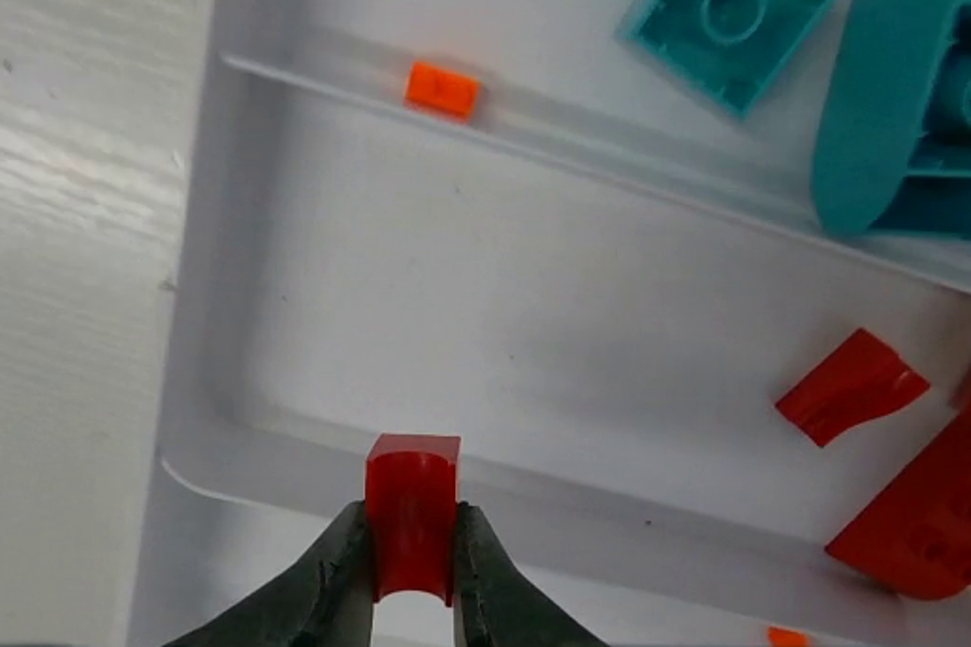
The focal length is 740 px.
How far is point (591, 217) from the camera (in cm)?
19.2
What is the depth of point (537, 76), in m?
0.18
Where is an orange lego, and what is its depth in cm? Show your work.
Position in the image: (435, 91)
Endpoints: (410, 81), (474, 102)
Size in pixels = √((474 - 410)² + (102 - 81)²) = 67 px
Actual size ≈ 1.5 cm
Depth = focal length · actual size / size in pixels = 740 · 1.5 / 67 = 16.6 cm
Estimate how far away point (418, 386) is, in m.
0.21
